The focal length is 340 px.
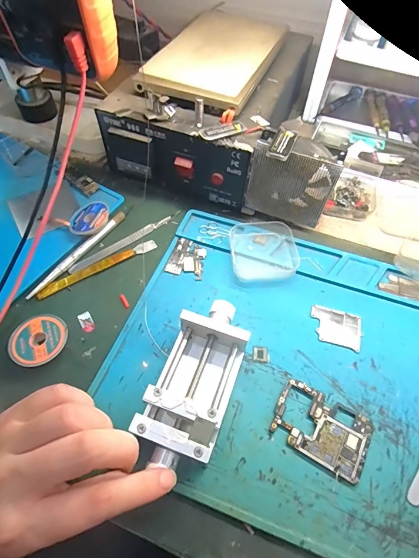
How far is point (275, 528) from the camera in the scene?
22.0cm

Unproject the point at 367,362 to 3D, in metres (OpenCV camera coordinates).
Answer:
(0.132, 0.070, 0.283)

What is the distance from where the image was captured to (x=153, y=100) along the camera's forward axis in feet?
1.005

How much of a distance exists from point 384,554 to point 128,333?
0.235m

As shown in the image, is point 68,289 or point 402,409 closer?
point 402,409

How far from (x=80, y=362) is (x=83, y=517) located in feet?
0.414

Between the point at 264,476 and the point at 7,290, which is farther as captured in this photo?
the point at 7,290

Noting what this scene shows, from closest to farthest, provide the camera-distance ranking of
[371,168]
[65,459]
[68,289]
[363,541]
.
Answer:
[65,459] < [363,541] < [68,289] < [371,168]

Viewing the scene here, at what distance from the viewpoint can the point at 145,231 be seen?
357 mm

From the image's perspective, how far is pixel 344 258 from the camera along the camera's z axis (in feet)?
1.110

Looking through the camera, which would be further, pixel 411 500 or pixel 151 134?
pixel 151 134

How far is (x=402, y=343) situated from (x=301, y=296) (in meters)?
0.093

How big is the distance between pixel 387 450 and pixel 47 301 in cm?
30.6

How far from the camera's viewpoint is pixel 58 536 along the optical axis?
17.2cm

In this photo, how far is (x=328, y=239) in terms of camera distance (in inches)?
14.20

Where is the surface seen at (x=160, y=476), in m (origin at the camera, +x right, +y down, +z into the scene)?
(-0.030, 0.120, 0.205)

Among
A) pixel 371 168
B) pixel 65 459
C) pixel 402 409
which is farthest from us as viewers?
pixel 371 168

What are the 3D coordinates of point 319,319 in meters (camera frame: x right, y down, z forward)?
(0.099, 0.037, 0.303)

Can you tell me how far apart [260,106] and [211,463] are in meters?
0.325

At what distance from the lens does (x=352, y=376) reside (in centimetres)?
27.7

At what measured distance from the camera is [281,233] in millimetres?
348

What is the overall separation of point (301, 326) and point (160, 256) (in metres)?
0.153

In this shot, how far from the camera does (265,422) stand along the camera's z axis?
0.840ft
